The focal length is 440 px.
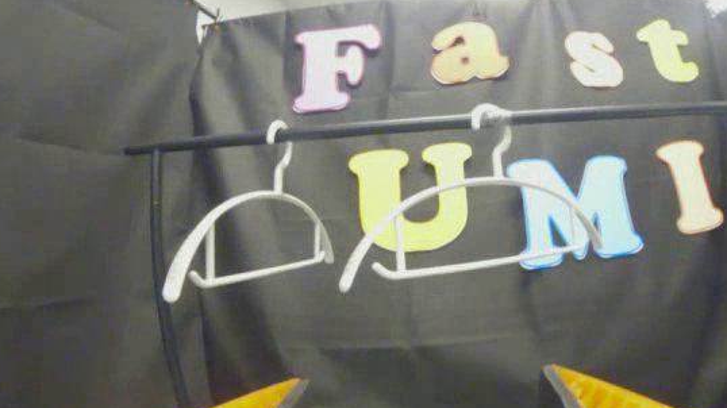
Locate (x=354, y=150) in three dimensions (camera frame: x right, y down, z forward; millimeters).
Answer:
(-27, -179, 1276)

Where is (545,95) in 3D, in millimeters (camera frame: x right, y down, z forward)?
(552, -370, 1191)

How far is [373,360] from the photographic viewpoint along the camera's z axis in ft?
3.475

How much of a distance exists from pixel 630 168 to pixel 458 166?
0.492m

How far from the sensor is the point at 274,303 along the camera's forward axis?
1168mm

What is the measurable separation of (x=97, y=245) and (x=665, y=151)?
1559 millimetres

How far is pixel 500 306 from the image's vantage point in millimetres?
1022

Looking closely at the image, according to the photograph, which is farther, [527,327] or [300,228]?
[300,228]

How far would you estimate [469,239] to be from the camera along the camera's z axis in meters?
1.110

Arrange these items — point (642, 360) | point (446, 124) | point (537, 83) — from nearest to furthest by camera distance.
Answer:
1. point (446, 124)
2. point (642, 360)
3. point (537, 83)

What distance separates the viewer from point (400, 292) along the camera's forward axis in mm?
1092

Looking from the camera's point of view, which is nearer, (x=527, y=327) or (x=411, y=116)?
(x=527, y=327)

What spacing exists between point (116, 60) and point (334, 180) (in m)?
0.793

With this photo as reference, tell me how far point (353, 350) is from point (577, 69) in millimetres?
1145

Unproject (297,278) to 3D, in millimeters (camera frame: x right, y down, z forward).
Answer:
(-183, 237, 1172)

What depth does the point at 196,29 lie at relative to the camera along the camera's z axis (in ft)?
4.763

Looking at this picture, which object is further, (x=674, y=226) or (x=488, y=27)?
(x=488, y=27)

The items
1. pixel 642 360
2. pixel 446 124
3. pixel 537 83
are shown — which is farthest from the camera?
pixel 537 83

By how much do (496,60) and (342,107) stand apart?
52.6cm

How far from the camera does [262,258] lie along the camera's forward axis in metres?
1.222

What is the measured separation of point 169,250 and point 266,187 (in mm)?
370

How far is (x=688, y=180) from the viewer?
0.924 meters

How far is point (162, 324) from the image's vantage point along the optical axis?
0.587 meters
